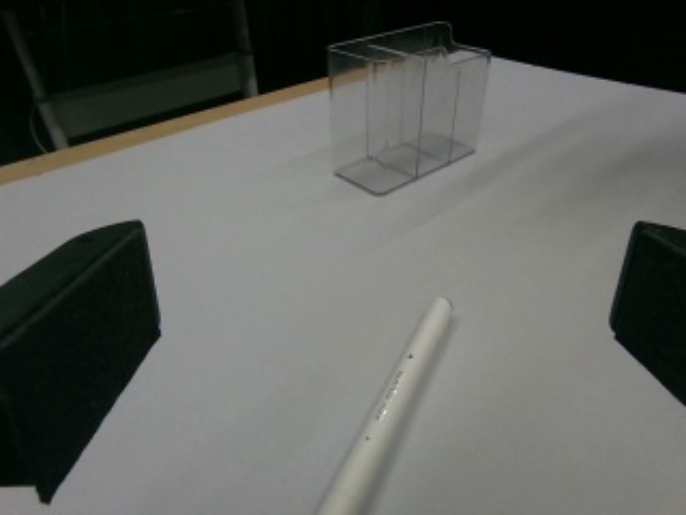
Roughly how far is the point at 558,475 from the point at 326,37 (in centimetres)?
244.5

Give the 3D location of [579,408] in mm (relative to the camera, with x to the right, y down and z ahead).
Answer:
(104, 66, 202)

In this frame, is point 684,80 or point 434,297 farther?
point 684,80

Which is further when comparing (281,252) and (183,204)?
(183,204)

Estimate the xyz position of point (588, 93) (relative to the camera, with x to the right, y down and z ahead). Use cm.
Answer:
(30.9, -20.7, 57.7)

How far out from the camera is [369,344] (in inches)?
9.37

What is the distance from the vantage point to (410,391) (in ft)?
0.667

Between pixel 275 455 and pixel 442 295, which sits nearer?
pixel 275 455

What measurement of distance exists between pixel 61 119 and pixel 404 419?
1.760 m

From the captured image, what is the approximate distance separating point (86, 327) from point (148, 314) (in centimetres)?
1.7

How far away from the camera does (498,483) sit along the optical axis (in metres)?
0.176

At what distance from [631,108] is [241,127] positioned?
17.60 inches

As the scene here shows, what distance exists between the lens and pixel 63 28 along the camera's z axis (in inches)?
57.27

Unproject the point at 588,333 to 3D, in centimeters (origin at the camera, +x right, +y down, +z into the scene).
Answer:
(12.7, 3.9, 23.8)

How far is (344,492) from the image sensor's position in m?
0.168

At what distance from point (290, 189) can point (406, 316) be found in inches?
6.93

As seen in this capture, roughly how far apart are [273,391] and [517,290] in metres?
0.151

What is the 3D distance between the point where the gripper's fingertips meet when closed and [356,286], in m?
0.165

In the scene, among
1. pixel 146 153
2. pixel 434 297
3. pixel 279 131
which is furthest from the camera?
pixel 279 131

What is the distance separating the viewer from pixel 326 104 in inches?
22.71

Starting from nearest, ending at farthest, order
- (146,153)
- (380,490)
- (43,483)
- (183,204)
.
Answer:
(43,483) → (380,490) → (183,204) → (146,153)

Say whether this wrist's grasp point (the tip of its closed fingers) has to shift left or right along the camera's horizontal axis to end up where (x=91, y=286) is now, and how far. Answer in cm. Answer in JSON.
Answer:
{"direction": "left", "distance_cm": 5.0}

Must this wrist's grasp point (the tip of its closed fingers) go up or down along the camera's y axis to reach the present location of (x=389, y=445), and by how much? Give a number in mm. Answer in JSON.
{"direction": "down", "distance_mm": 69}

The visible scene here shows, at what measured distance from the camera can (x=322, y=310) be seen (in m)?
0.261

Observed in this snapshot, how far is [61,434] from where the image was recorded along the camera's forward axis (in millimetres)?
64

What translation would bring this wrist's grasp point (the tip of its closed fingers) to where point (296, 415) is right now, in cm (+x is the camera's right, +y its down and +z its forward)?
(-3.2, 6.3, 9.2)

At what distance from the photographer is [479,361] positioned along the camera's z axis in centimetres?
22.6
